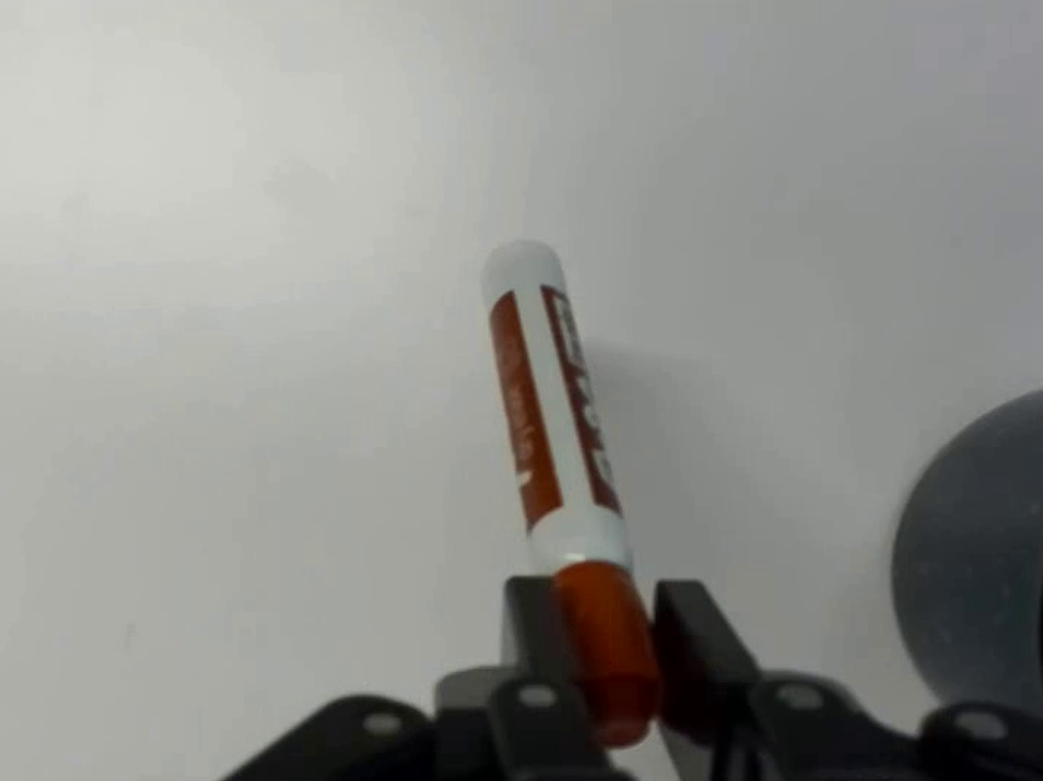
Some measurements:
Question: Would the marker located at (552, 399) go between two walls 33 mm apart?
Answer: Yes

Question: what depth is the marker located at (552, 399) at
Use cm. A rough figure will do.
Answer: 20 cm

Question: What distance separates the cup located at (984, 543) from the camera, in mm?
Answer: 218 mm

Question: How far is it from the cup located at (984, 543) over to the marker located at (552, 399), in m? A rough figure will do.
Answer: 0.10 m

